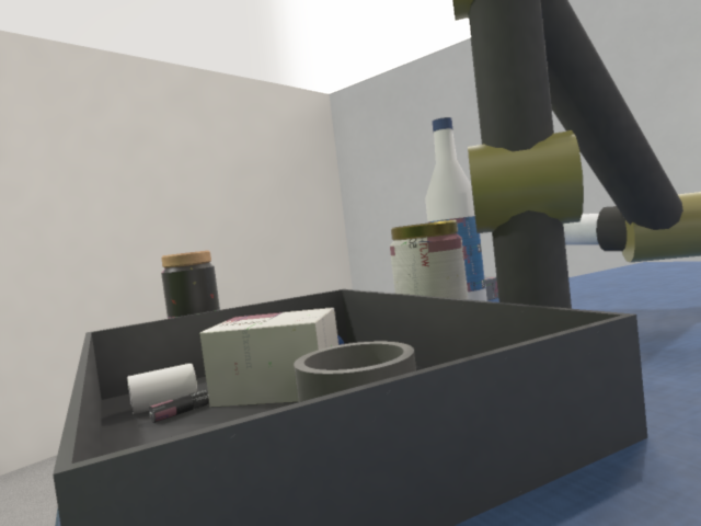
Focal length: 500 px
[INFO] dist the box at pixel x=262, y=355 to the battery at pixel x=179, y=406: 0.085 metres
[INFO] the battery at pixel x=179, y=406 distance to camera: 0.438 metres
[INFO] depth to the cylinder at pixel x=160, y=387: 0.457 metres
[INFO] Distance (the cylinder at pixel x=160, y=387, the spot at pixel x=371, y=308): 0.241 metres
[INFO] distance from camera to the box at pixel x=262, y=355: 0.440 metres
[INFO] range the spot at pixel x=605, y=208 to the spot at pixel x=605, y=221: 0.025 metres
